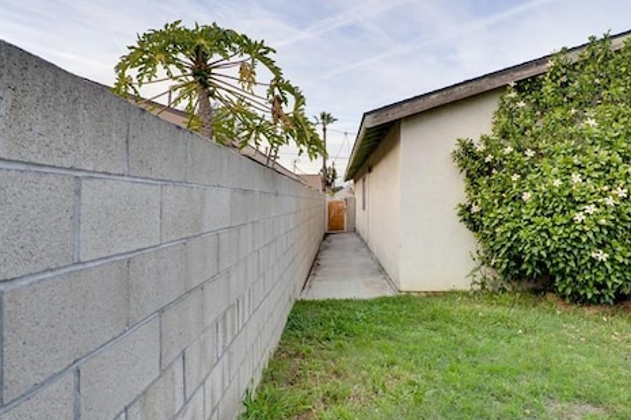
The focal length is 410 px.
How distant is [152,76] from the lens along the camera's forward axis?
124 inches

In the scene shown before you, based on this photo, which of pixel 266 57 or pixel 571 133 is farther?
pixel 571 133

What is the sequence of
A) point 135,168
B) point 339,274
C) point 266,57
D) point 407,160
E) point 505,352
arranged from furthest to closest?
point 339,274 → point 407,160 → point 505,352 → point 266,57 → point 135,168

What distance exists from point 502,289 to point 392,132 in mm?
3315

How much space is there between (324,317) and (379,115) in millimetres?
3216

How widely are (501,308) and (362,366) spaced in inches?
113

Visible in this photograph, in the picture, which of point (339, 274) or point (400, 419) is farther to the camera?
point (339, 274)

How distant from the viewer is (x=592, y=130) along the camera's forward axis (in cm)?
516

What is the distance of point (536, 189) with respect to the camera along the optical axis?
5.38 metres

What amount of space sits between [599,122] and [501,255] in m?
2.20

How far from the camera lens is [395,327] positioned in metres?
4.62

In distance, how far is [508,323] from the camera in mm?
4776

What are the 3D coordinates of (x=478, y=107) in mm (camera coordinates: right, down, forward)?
(2614, -1643, 6397)

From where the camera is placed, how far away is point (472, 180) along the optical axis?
622 cm

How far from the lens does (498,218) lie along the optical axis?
5729 mm

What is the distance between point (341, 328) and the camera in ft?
14.9

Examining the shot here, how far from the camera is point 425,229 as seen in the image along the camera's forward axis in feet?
21.4

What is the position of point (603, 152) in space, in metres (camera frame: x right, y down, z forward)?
(3.67, -0.74, 5.01)

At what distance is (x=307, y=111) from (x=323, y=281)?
457cm

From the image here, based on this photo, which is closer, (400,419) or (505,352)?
(400,419)

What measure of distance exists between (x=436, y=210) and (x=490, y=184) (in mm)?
938

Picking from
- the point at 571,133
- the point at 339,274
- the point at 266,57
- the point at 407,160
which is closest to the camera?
the point at 266,57

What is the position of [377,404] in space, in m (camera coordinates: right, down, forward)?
(0.44, 1.34, 2.86)
